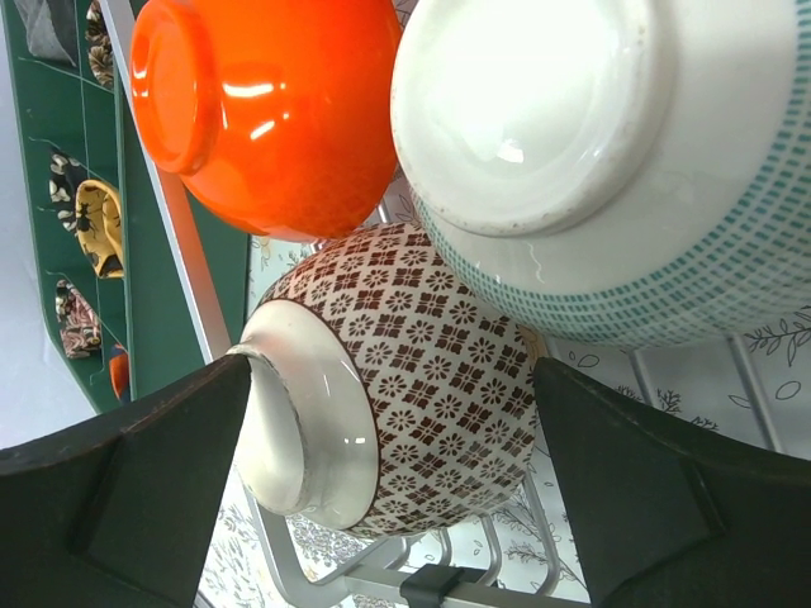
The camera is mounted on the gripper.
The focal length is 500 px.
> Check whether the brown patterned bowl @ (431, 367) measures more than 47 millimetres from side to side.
Yes
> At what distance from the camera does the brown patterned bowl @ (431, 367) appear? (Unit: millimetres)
~129 millimetres
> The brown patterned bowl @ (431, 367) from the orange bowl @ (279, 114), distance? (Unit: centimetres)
~8.6 centimetres
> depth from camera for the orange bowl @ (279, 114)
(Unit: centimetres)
~14.6 centimetres
